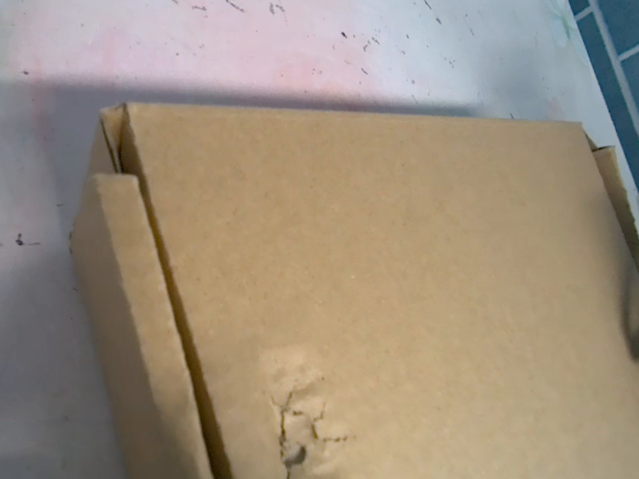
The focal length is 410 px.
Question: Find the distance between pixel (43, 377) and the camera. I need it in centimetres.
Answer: 9.9 centimetres

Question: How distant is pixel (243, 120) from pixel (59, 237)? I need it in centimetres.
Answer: 6.4 centimetres

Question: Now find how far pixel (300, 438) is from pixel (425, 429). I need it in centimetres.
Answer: 4.6 centimetres

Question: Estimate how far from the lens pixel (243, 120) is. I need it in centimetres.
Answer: 11.5 centimetres

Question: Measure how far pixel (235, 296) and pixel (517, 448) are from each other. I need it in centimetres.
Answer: 11.6 centimetres

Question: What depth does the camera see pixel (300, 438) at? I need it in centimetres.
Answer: 9.1 centimetres

